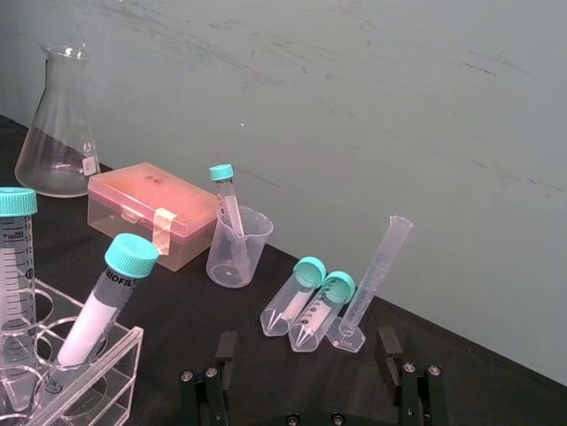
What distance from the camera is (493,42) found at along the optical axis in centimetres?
51.3

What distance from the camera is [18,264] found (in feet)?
0.57

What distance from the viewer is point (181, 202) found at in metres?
0.36

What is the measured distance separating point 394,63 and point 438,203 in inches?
9.76

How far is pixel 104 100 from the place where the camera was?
2.564 feet

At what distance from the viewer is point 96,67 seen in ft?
2.50

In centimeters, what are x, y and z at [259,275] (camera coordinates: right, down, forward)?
(-3.1, 6.2, 38.3)

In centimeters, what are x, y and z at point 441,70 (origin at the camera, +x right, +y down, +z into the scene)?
(24.4, -23.4, 54.6)

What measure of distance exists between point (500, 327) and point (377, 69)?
20.29 inches

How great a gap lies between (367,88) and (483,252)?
35.1 cm

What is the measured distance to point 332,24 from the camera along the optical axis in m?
0.58

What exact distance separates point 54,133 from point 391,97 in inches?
19.16

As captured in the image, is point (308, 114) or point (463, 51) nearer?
point (463, 51)

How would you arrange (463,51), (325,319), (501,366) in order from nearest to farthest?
(325,319) < (501,366) < (463,51)

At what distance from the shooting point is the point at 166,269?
346mm

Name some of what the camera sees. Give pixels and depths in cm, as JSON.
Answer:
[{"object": "measuring cylinder", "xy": [377, 273], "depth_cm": 30.7}, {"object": "plastic cup", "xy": [237, 256], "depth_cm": 33.7}]

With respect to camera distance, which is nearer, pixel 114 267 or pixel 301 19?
pixel 114 267

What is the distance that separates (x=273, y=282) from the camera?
1.252 ft
